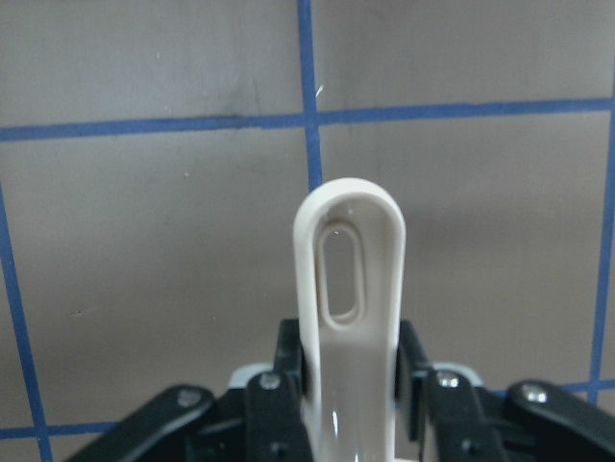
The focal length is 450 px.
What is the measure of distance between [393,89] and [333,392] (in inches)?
9.66

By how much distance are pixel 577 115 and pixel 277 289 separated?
0.886 ft

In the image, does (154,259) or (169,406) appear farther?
(154,259)

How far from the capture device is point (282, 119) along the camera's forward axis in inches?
13.19

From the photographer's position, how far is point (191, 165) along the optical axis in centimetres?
33.7

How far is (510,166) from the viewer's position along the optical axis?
0.351 m

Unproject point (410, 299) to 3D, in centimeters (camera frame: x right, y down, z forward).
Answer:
(7.8, 5.7, 36.8)

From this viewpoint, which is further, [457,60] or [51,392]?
[51,392]

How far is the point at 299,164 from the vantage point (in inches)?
13.46

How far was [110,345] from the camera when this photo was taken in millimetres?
361

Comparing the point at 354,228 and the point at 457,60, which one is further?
the point at 457,60

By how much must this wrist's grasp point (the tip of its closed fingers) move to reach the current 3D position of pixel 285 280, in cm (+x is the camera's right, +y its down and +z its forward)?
(-3.5, 0.2, 20.0)

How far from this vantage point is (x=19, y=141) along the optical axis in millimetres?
327

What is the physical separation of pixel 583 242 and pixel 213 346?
314mm

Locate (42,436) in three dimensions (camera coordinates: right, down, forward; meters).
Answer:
(-0.227, 0.172, 0.372)

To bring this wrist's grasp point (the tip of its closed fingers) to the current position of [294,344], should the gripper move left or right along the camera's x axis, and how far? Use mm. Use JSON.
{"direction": "left", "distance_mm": 18}

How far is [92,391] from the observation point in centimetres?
36.7

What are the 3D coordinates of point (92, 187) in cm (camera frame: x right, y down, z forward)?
(-16.7, -3.2, 33.6)

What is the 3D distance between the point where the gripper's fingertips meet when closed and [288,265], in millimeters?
200

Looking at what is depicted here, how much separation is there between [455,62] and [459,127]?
1.89 inches

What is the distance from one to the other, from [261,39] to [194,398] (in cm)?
28.2

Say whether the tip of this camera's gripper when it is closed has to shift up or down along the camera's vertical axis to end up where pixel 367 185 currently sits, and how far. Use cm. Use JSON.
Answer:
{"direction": "up", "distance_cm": 5.1}

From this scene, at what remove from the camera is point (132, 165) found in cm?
33.5

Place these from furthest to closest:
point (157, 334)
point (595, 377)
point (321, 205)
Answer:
1. point (595, 377)
2. point (157, 334)
3. point (321, 205)

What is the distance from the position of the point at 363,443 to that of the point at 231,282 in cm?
21.4

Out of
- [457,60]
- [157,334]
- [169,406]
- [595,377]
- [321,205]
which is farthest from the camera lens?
[595,377]

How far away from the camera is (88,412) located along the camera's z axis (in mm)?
371
